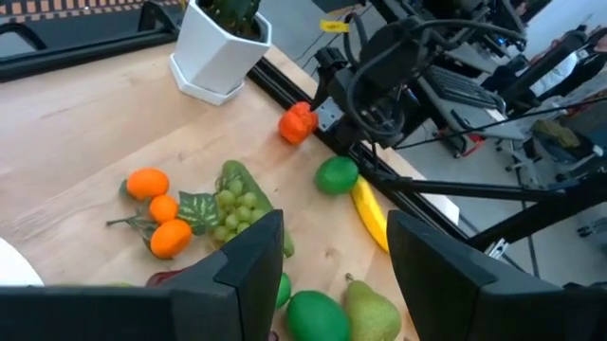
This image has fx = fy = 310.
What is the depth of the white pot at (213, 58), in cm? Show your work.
True size ≈ 12.5 cm
Edge pixels: (178, 39), (254, 65)
Apparent size = √((254 − 178)² + (65 − 39)²) = 80 px
Distance = focal length × true size / apparent size = 310 × 12.5 / 80 = 48.4 cm
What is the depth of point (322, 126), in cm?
63.8
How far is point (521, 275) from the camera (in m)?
0.062
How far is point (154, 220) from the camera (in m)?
0.348
